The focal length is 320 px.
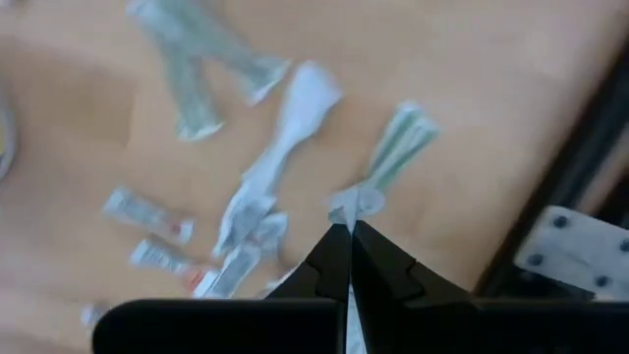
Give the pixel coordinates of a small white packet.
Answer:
[354, 206]

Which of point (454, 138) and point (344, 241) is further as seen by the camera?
point (454, 138)

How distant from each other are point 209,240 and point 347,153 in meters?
0.122

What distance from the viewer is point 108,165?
8.83 inches

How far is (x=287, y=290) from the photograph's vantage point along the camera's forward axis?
2.41 inches

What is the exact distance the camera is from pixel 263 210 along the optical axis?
23.3cm

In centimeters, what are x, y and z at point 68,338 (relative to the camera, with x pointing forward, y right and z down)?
(27.0, -21.2, 13.7)

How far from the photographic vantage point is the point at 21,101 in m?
0.212

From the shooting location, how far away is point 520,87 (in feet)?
0.683

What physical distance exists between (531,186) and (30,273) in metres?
0.389

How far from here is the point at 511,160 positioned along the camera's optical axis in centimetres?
22.3

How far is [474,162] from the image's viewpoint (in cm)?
22.3

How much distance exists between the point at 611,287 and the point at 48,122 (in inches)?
16.25

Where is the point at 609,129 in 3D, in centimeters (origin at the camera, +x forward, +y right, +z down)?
(20.3, 19.0, -3.2)

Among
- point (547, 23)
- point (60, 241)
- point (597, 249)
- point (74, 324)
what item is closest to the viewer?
point (547, 23)

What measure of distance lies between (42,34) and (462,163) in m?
0.289

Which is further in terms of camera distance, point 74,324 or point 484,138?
point 74,324

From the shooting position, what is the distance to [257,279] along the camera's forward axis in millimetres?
252
